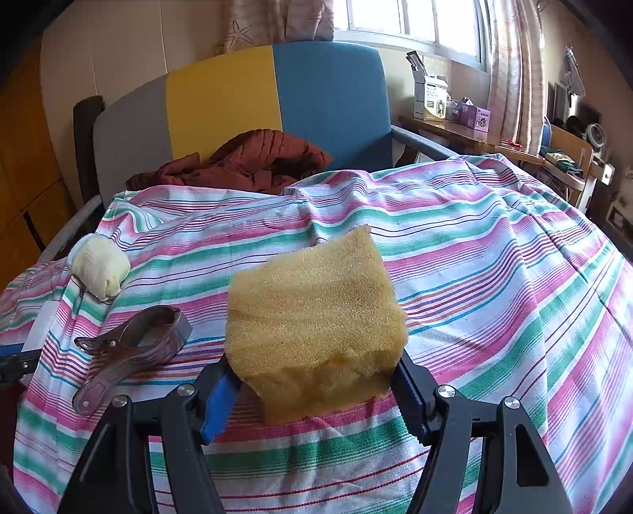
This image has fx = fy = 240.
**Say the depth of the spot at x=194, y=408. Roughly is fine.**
The spot at x=194, y=408 is at a depth of 0.07 m.

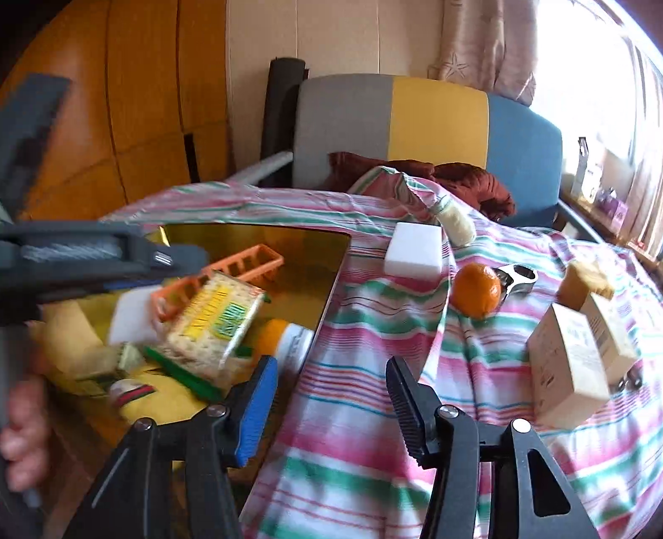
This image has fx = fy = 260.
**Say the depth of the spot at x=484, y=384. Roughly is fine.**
The spot at x=484, y=384 is at a depth of 0.17 m.

